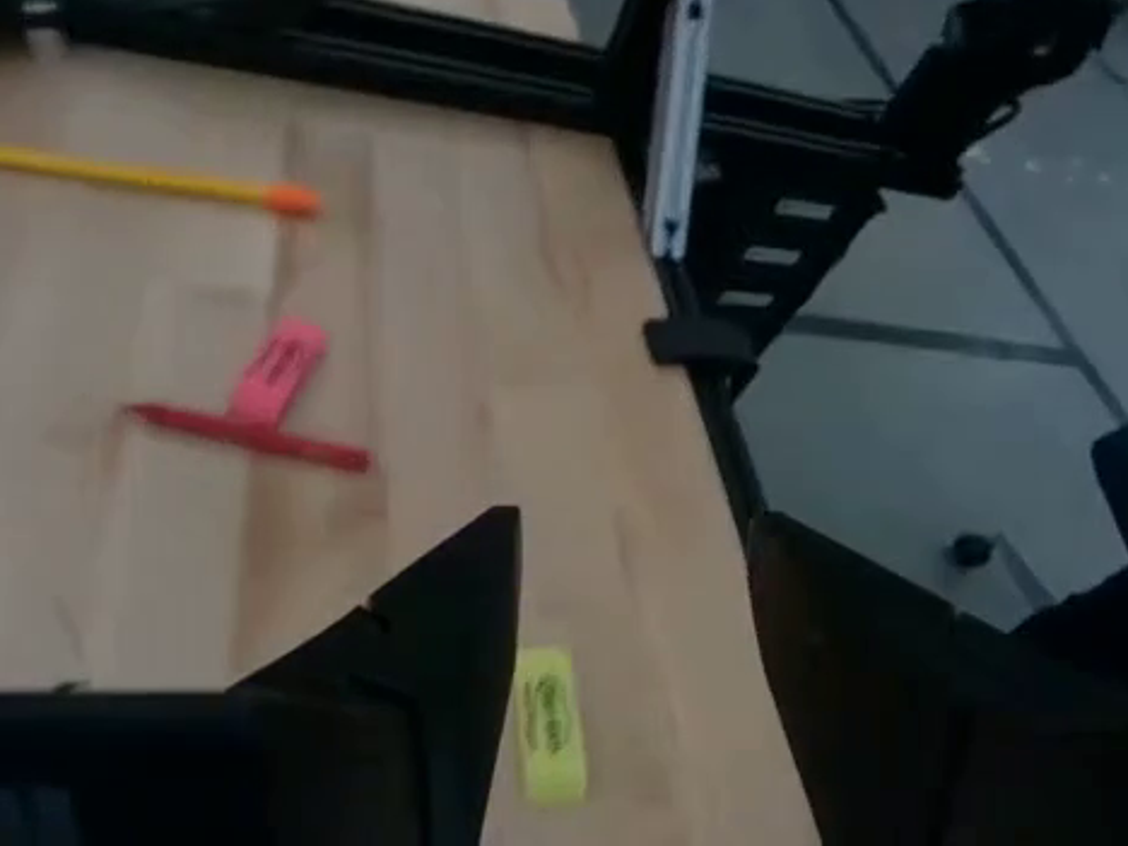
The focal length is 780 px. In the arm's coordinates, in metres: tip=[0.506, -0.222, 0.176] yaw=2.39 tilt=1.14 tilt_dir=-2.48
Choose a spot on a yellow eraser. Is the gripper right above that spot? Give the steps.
Yellow eraser: pixel (550, 726)
Going straight down, the gripper lands: below the image
Error right in the image ≈ 0.034 m
Error up in the image ≈ 0.047 m
Image right, in the arm's axes = (cos(yaw), sin(yaw)) = (cos(2.39), sin(2.39)) = (-0.731, 0.683)
Image up, in the arm's axes = (-sin(yaw), cos(yaw)) = (-0.683, -0.731)
Move = error right × image right + error up × image up = 0.034 × (-0.731, 0.683) + 0.047 × (-0.683, -0.731) = (-0.057, -0.011) m
Goal = tip + move = (0.506, -0.222) + (-0.057, -0.011) = (0.449, -0.233) m
Distance to move = √((-0.057)² + (-0.011)²) = 0.058 m
Lined up (within 0.02 m)? 0.058 ≥ 0.02, so no
